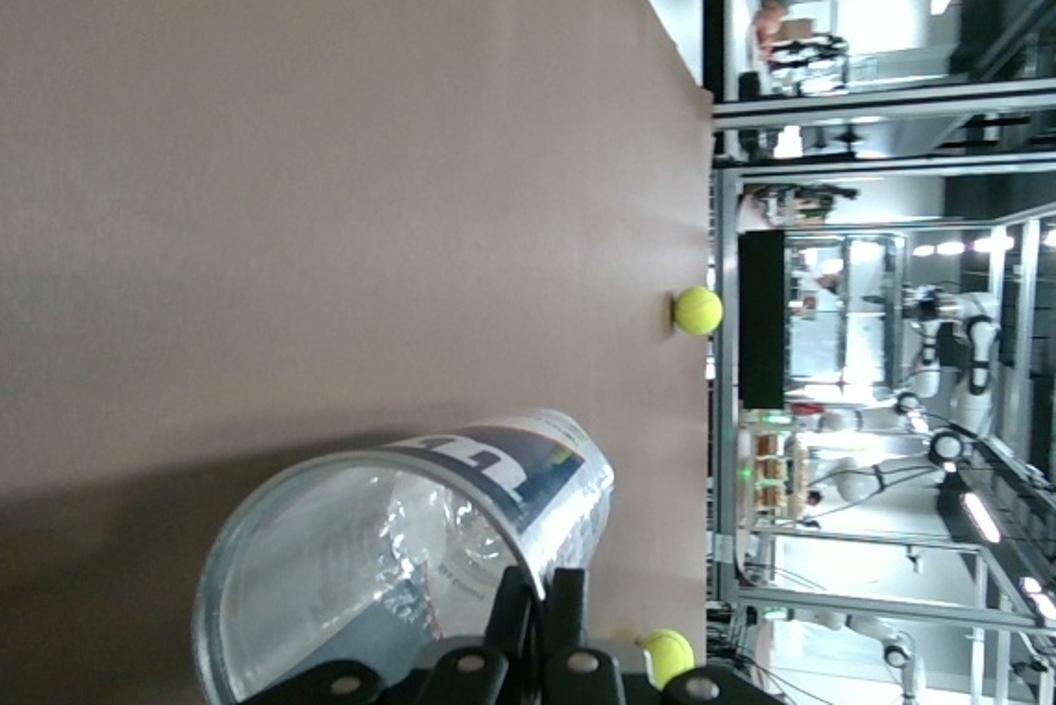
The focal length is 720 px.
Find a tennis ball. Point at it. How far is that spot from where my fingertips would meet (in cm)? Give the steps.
Where the fingertips would meet: at (543, 636), depth ≈ 16.4 cm
Tennis ball: at (696, 309), depth ≈ 98.3 cm
Forward = object depth - fingertip depth = 98.3 - 16.4 = 81.9 cm
Right of the fingertips ≈ 15.8 cm
Down from the fingertips ≈ -13.8 cm
Straight-line distance = √(forward² + right² + down²) = √(81.9² + 15.8² + (-13.8)²) = 84.5 cm
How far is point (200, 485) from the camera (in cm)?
21.7
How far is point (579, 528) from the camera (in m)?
0.207
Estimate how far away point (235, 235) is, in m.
0.229
